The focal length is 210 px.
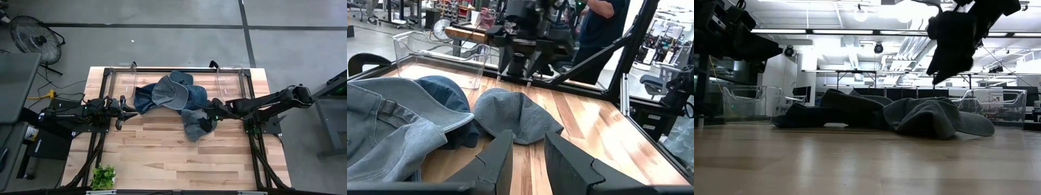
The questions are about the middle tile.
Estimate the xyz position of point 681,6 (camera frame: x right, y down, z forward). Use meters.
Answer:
(2.612, -1.477, 3.531)

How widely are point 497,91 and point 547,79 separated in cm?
37.7

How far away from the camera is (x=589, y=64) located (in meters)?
0.76

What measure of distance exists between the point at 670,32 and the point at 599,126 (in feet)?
13.26

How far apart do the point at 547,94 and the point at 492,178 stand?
0.66 m

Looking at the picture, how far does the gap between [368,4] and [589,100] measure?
568.4 centimetres

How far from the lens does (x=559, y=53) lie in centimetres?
44.5

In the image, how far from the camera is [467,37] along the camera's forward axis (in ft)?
5.84

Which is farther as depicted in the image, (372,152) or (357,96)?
(357,96)

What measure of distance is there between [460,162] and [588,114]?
1.399ft

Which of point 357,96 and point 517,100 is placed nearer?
point 357,96

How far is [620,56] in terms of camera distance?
2.467 feet

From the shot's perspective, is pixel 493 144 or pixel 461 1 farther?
pixel 461 1

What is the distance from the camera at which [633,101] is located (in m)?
0.72

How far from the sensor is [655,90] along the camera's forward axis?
135.33 inches

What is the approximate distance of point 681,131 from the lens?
1.23m

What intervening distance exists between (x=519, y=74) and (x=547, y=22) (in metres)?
0.31

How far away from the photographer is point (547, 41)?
412 millimetres

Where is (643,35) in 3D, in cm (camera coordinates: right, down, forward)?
(39.8, -20.0, 70.0)

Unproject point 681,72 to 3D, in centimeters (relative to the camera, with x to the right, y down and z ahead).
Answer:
(51.5, -7.9, 68.8)

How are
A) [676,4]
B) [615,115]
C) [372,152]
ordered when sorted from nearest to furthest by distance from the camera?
[372,152] < [615,115] < [676,4]

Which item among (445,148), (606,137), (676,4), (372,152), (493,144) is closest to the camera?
(493,144)

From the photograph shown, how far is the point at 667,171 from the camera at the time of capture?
42.9 cm
